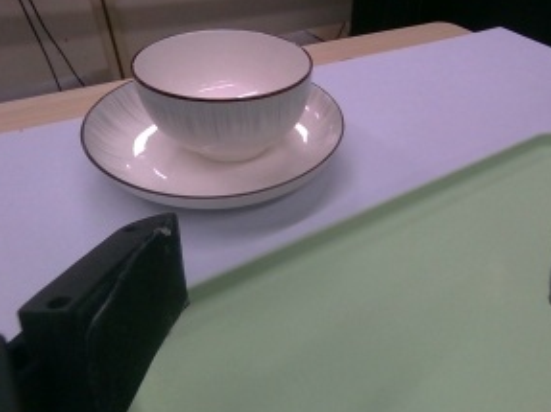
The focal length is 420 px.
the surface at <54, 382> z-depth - 63 mm
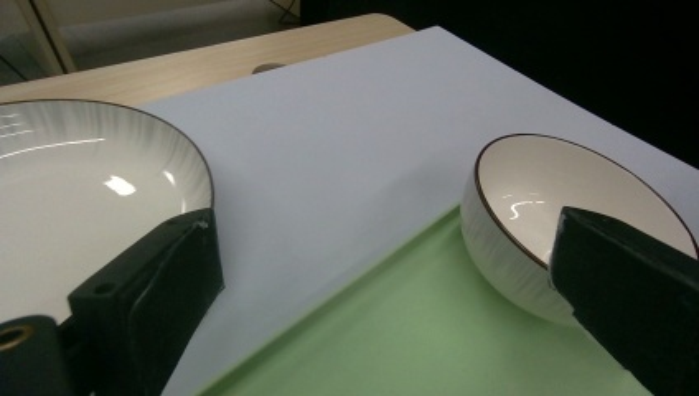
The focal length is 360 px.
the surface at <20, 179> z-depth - 209 mm
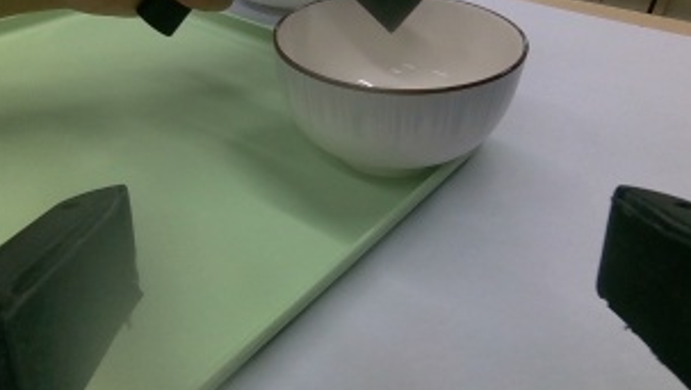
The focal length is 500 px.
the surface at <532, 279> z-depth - 204 mm
